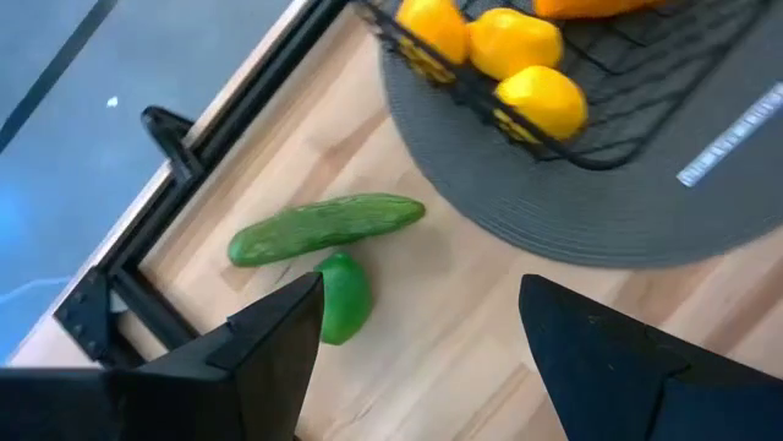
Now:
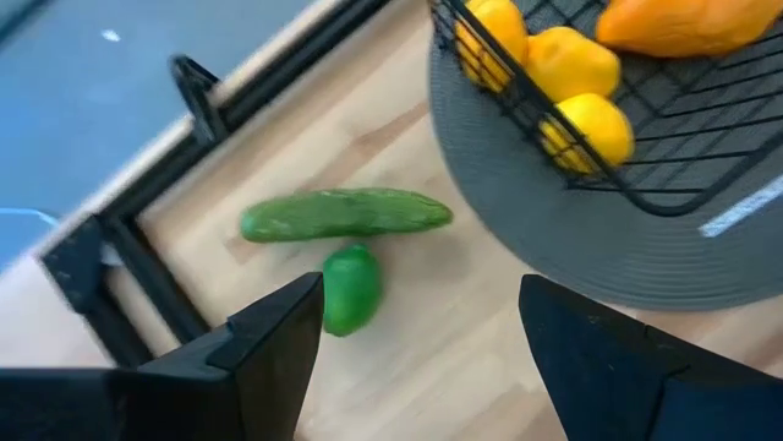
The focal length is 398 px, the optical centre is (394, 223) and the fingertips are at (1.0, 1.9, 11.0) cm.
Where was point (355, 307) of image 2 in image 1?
[346, 315]
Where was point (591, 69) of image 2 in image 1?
[530, 43]
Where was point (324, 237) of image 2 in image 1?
[308, 251]
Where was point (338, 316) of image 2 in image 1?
[330, 325]
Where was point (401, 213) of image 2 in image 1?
[375, 216]
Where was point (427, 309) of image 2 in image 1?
[419, 304]
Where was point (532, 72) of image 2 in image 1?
[476, 57]
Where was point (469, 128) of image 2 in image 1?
[429, 122]
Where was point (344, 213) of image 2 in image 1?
[321, 225]
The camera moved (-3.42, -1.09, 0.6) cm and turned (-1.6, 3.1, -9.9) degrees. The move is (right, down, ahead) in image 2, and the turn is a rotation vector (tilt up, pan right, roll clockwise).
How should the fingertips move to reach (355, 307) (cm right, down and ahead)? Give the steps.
In image 1: (346, 315)
Lens distortion: small
Corrected for the turn = (346, 315) rotated by (1.6, -3.1, 9.9) degrees = (310, 293)
Disparity in x = 310 - 355 = -45 px
Pixels from centre = 310 - 394 = -84 px
Depth = (focal length * move right - pixels from centre * move ahead) / disparity = (398 * (-3.42) - (-84) * 0.6) / (-45) = (-1361.16 - (-50.4)) / (-45) = -1310.76 / (-45) = 29.1 cm
Right of the camera = (x - centre x) * depth / focal length = (355 - 394) * 29.1 / 398 = -2.9 cm
Down from the camera = (y - centre y) * depth / focal length = (307 - 223) * 29.1 / 398 = 6.1 cm
Offset = (right, down, depth) - fingertips = (-2.9, 6.1, 29.1) - (1.0, 1.9, 11.0) = (-3.9, 4.2, 18.1) cm
Would closing now pinch that exact spot? no
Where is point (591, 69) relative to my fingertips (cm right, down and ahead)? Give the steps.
In image 1: (530, 43)
Lens distortion: small
Corrected for the turn = (530, 43) rotated by (1.6, -3.1, 9.9) degrees = (537, 57)
Disparity in x = 537 - 591 = -54 px
Pixels from centre = 537 - 394 = 143 px
Depth = (focal length * move right - pixels from centre * move ahead) / disparity = (398 * (-3.42) - 143 * 0.6) / (-54) = (-1361.16 - 85.8) / (-54) = -1446.96 / (-54) = 26.8 cm
Right of the camera: about 13.4 cm
Down from the camera: about -10.6 cm
Offset = (right, down, depth) - fingertips = (13.4, -10.6, 26.8) - (1.0, 1.9, 11.0) = (12.4, -12.5, 15.8) cm
Would closing now pinch that exact spot? no
